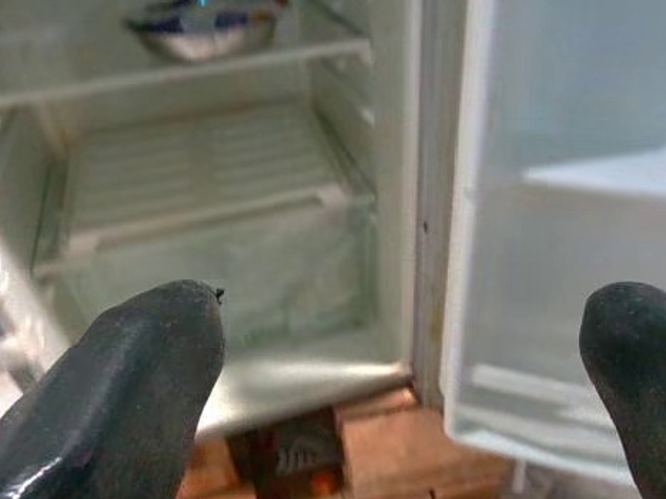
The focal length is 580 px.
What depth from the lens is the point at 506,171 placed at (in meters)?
0.44

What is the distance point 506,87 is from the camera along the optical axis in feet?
1.33

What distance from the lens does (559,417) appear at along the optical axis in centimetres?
57.5

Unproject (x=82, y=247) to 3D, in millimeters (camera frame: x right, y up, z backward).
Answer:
(-266, 1, -630)

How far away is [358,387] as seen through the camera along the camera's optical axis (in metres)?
0.78

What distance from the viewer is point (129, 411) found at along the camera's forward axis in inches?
2.62

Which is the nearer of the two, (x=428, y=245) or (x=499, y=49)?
(x=499, y=49)

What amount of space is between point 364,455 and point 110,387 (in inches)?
28.50

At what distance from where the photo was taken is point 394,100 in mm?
579

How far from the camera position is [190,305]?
88mm

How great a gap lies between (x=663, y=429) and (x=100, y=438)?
72mm

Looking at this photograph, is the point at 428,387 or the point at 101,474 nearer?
the point at 101,474

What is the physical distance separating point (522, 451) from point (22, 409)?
62.8 cm

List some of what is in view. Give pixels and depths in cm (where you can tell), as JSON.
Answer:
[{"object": "round silver bowl", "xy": [201, 23], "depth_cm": 56.1}, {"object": "clear crisper tray", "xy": [223, 271]}]

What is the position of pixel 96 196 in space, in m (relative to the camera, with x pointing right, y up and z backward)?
(-0.276, 0.061, -0.694)

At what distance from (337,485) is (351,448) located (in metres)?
0.18

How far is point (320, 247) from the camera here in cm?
72.7

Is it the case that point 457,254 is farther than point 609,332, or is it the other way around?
point 457,254
